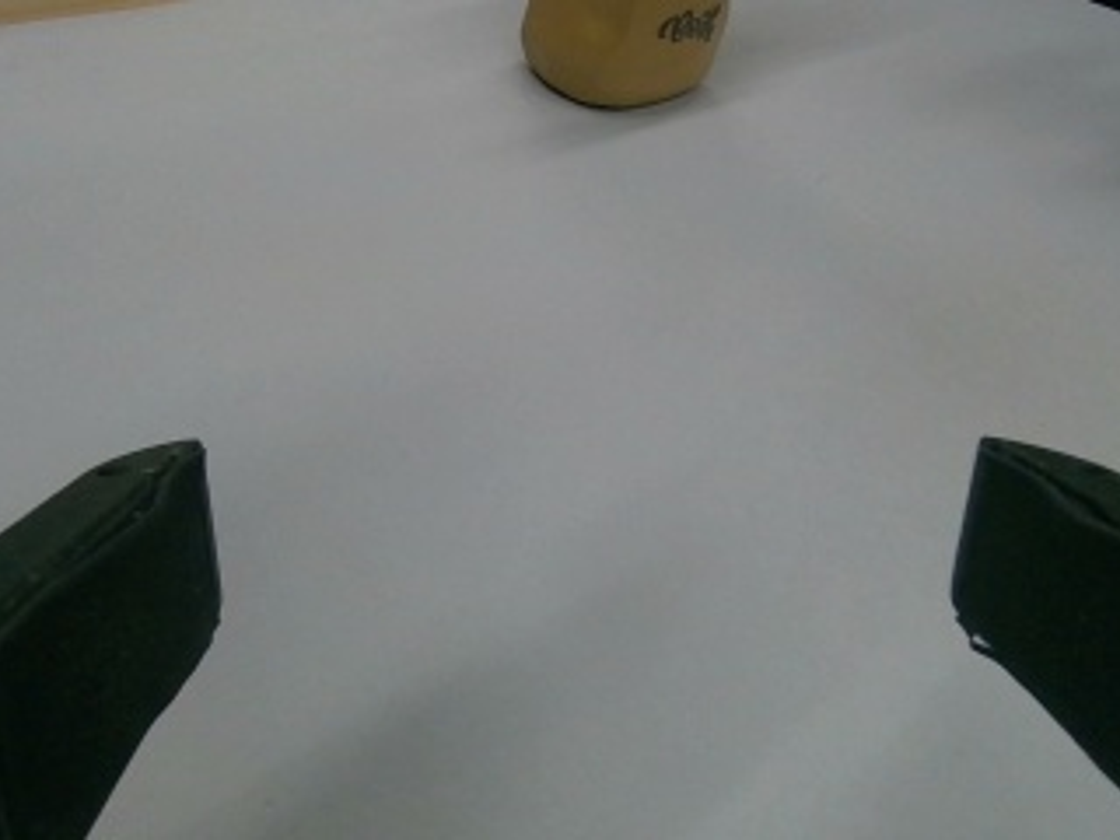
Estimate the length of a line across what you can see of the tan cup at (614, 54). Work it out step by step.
Actual size ≈ 7.6 cm
Endpoints: (526, 54), (712, 54)
Size in pixels = 712 - 526 = 186 px
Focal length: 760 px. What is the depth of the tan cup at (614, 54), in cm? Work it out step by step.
Depth = focal length * actual size / size in pixels = 760 * 7.6 / 186 = 31.1 cm
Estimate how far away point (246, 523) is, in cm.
16.2
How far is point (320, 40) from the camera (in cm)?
33.1
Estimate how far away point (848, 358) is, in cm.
21.9
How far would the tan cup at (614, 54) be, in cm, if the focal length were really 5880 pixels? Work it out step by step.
Depth = focal length * actual size / size in pixels = 5880 * 7.6 / 186 = 240.3 cm
